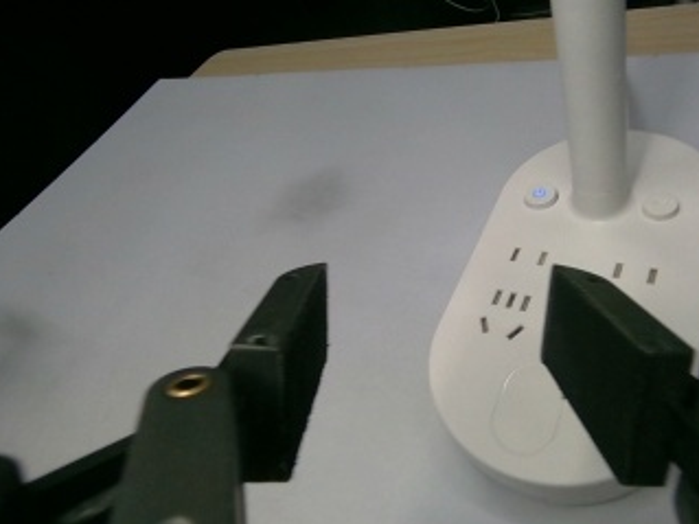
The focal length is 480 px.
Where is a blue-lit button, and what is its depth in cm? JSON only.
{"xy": [542, 196], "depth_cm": 22.9}
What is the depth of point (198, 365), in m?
0.292
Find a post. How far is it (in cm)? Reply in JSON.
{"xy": [592, 99], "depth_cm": 16.8}
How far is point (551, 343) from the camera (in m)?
0.102
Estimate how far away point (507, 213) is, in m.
0.234
